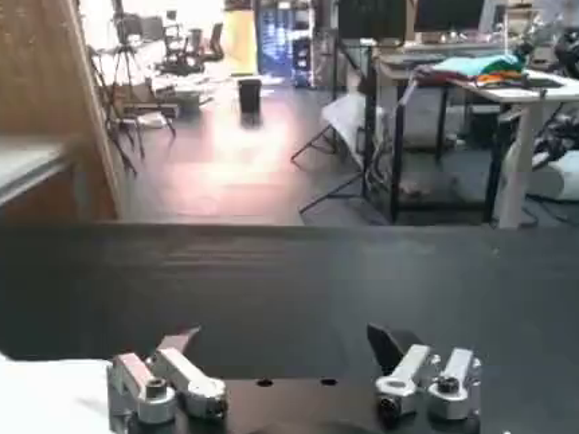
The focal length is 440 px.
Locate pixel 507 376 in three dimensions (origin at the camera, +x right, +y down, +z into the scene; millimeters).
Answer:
(178, 131, 362)

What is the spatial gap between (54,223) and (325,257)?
1.445 feet

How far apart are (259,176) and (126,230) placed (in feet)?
8.916

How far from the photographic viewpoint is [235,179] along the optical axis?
10.834 feet

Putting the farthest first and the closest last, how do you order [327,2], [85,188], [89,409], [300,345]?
[327,2] > [85,188] > [300,345] > [89,409]

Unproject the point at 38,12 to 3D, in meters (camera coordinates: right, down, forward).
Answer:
(-0.713, -0.577, 1.212)

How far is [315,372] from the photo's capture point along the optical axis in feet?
1.227

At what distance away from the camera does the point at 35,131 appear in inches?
52.02

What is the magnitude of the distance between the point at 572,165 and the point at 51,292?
280.3cm

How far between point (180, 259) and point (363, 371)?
0.937ft

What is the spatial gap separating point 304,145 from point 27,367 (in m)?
3.742

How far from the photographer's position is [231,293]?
485 mm

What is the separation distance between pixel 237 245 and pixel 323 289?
153 mm

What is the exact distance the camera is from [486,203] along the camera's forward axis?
2525 millimetres

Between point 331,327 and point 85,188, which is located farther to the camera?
point 85,188

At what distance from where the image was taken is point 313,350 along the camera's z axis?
399 millimetres

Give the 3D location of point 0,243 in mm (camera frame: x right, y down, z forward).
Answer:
(-426, 39, 617)

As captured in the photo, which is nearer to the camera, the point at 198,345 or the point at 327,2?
the point at 198,345

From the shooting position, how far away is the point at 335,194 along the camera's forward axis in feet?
9.622

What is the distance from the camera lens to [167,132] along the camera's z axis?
4.592 meters

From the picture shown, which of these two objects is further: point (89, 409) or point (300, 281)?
point (300, 281)

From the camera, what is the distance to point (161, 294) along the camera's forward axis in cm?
48.6

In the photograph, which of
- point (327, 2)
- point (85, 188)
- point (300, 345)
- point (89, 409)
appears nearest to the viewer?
point (89, 409)
